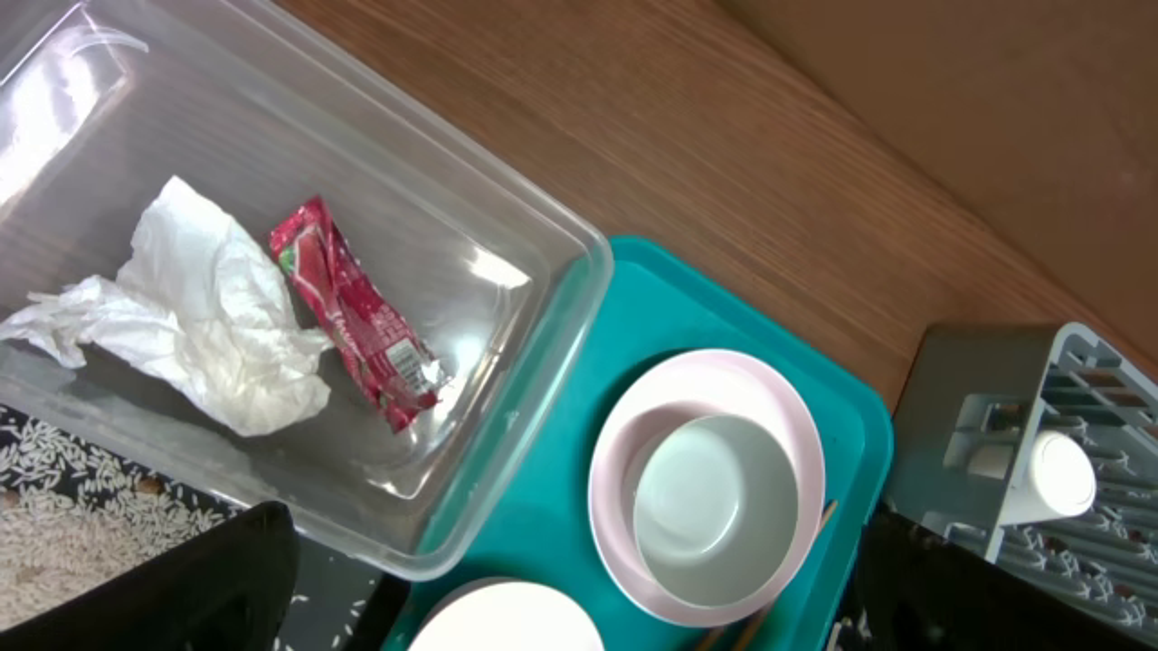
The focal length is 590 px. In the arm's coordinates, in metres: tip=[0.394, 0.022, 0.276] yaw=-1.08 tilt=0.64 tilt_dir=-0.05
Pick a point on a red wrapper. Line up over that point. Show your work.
Red wrapper: at (391, 364)
Going straight down, the gripper lands at: (417, 421)
Gap right in the image ≈ -0.014 m
Gap up in the image ≈ 0.031 m
Image right, in the arm's axes = (cos(yaw), sin(yaw)) = (cos(-1.08), sin(-1.08)) = (0.471, -0.882)
Image up, in the arm's axes = (-sin(yaw), cos(yaw)) = (0.882, 0.471)
Move = gap right × image right + gap up × image up = -0.014 × (0.471, -0.882) + 0.031 × (0.882, 0.471) = (0.021, 0.027) m
Target = tip + move = (0.394, 0.022) + (0.021, 0.027) = (0.415, 0.049) m
Length of the move = √(0.021² + 0.027²) = 0.034 m
Lined up to begin with (within 0.02 m)? 0.034 ≥ 0.02, so no
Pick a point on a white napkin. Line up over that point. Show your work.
White napkin: at (190, 317)
Going straight down, the gripper lands at: (417, 421)
Gap right in the image ≈ -0.110 m
Gap up in the image ≈ 0.052 m
Image right, in the arm's axes = (cos(yaw), sin(yaw)) = (cos(-1.08), sin(-1.08)) = (0.471, -0.882)
Image up, in the arm's axes = (-sin(yaw), cos(yaw)) = (0.882, 0.471)
Move = gap right × image right + gap up × image up = -0.110 × (0.471, -0.882) + 0.052 × (0.882, 0.471) = (-0.006, 0.122) m
Target = tip + move = (0.394, 0.022) + (-0.006, 0.122) = (0.388, 0.144) m
Length of the move = √((-0.006)² + 0.122²) = 0.122 m
Lined up to begin with (within 0.02 m)? 0.122 ≥ 0.02, so no
